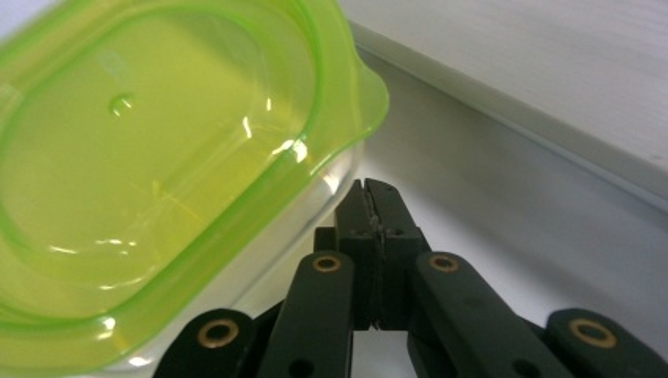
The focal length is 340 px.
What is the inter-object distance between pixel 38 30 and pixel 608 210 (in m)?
0.296

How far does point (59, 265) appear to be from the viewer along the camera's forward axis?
4.72 inches

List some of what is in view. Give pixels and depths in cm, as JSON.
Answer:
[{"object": "lime-green lidded plastic container", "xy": [158, 172], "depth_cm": 13.8}]

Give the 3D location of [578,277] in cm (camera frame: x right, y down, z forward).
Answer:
(6.9, 2.5, 9.5)

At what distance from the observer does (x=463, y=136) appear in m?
0.123

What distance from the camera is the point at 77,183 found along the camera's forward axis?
0.148 m

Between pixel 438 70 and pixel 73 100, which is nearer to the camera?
pixel 438 70

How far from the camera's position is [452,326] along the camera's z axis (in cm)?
5.5

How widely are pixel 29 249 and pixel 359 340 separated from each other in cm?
13.0

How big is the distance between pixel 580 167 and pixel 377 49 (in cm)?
8.5

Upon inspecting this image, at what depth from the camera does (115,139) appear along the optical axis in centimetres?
16.0

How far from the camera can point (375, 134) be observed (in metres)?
0.117

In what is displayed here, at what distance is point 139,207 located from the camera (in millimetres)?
129

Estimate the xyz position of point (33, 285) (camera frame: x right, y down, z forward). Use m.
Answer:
(-0.102, 0.033, 0.116)

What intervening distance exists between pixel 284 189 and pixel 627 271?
100mm

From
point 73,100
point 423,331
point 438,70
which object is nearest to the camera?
point 423,331

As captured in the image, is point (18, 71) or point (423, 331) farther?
point (18, 71)

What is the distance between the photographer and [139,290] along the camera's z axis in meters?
0.101
